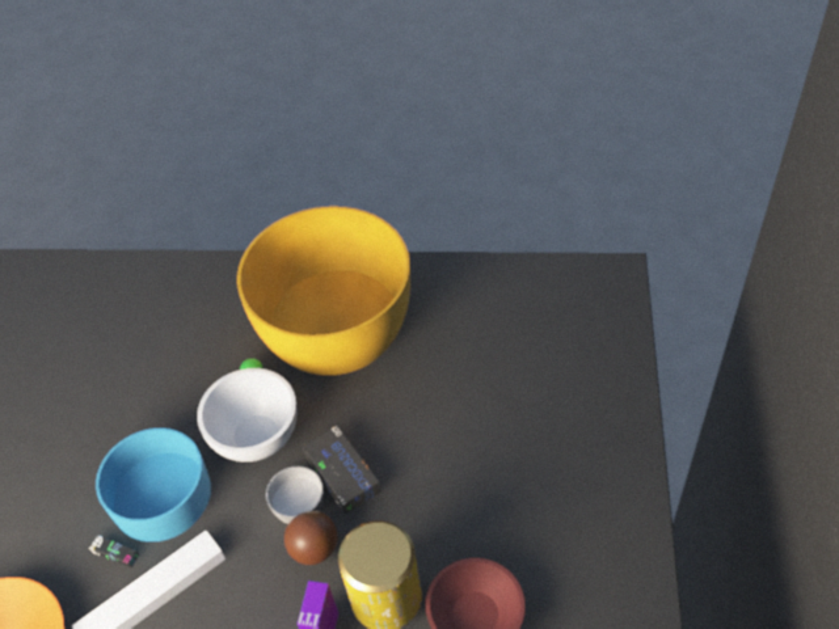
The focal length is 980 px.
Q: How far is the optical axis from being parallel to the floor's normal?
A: Roughly 38°.
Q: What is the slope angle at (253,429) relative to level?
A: Roughly 0°.
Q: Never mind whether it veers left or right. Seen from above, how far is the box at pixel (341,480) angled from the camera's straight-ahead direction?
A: Roughly 29°.
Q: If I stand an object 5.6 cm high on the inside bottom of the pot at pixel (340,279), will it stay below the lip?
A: Yes.
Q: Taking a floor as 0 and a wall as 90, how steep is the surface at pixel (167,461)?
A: Roughly 0°.
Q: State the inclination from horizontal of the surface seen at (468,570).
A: Roughly 51°.
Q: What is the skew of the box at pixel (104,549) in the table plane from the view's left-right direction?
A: Roughly 22°.
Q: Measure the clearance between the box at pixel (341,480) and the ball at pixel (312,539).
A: Roughly 2.3 cm.
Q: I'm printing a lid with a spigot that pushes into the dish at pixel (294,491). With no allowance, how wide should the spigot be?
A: Roughly 6.0 cm.
